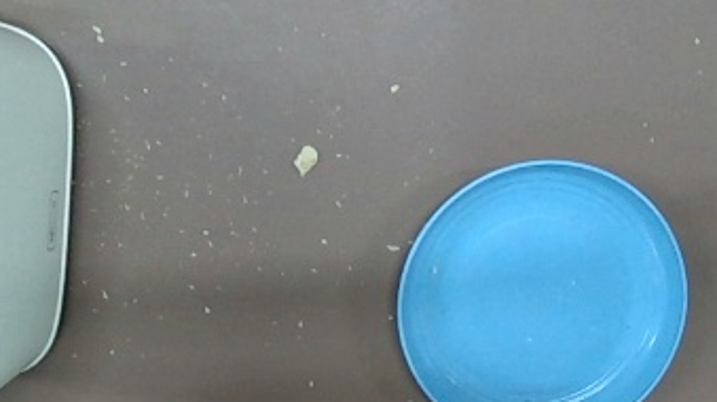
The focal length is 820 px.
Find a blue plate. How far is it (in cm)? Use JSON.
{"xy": [542, 288], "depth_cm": 57.1}
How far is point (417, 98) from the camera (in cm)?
54.8
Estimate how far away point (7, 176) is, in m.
0.430
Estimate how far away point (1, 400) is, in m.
0.573
